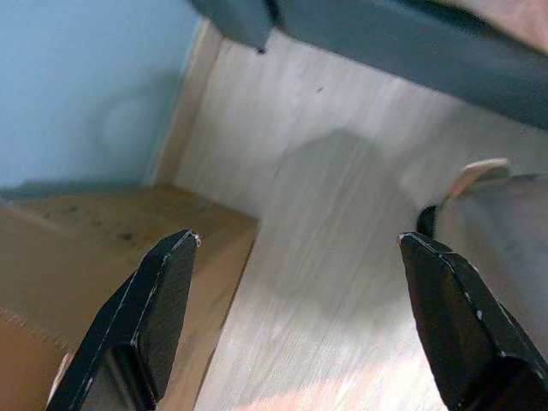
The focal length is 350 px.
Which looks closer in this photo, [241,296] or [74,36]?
[74,36]

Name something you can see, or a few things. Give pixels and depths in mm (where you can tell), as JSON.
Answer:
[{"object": "brown cardboard box", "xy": [78, 257]}, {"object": "wooden floor", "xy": [342, 213], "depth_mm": 601}]

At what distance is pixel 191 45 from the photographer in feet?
1.799

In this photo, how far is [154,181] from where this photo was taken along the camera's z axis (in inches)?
23.29

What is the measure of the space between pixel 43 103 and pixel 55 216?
11.9 cm

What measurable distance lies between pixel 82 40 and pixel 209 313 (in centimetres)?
37.9

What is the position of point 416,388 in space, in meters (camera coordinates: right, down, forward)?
(0.237, 0.317, 0.595)

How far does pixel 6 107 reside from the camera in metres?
0.325

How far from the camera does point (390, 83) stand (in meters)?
0.567

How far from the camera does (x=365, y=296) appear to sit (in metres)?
0.601

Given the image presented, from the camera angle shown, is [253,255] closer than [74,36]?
No

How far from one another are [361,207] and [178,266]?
529mm

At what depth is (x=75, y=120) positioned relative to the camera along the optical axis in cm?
40.4

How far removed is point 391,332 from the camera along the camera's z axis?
1.958ft

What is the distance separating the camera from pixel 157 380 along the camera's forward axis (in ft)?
0.253

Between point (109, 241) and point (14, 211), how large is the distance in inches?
3.47

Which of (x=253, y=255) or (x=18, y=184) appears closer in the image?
(x=18, y=184)

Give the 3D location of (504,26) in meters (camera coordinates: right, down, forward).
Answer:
(0.206, -0.160, 0.317)
